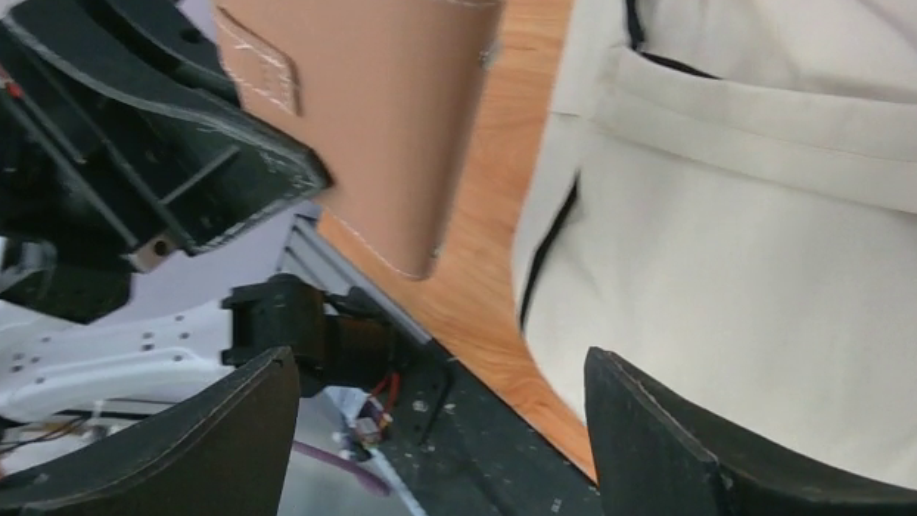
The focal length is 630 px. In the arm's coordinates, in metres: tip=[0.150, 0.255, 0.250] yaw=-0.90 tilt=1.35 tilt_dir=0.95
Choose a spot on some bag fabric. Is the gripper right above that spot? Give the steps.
Bag fabric: pixel (813, 226)
Spot straight below the gripper: (838, 432)
Offset right in the image ≈ 0.032 m (measured in the arm's xy plane; from this camera angle, the point appears left of the landing spot)
Offset up in the image ≈ 0.071 m
Image right, in the arm's axes = (cos(yaw), sin(yaw)) = (cos(-0.90), sin(-0.90)) = (0.622, -0.783)
Image up, in the arm's axes = (-sin(yaw), cos(yaw)) = (0.783, 0.622)
Move = offset right × image right + offset up × image up = 0.032 × (0.622, -0.783) + 0.071 × (0.783, 0.622) = (0.075, 0.019) m
New position = tip + move = (0.150, 0.255) + (0.075, 0.019) = (0.225, 0.274) m
Distance to move = √(0.075² + 0.019²) = 0.077 m
Lined up (within 0.02 m)? 0.077 ≥ 0.02, so no
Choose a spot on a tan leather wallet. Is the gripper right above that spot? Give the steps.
Tan leather wallet: pixel (357, 39)
Spot straight below the gripper: (838, 432)
Offset right in the image ≈ 0.022 m (measured in the arm's xy plane; from this camera angle, the point appears left of the landing spot)
Offset up in the image ≈ 0.064 m
Image right, in the arm's axes = (cos(yaw), sin(yaw)) = (cos(-0.90), sin(-0.90)) = (0.622, -0.783)
Image up, in the arm's axes = (-sin(yaw), cos(yaw)) = (0.783, 0.622)
Move = offset right × image right + offset up × image up = 0.022 × (0.622, -0.783) + 0.064 × (0.783, 0.622) = (0.064, 0.023) m
New position = tip + move = (0.150, 0.255) + (0.064, 0.023) = (0.214, 0.278) m
Distance to move = √(0.064² + 0.023²) = 0.068 m
Lined up (within 0.02 m)? 0.068 ≥ 0.02, so no
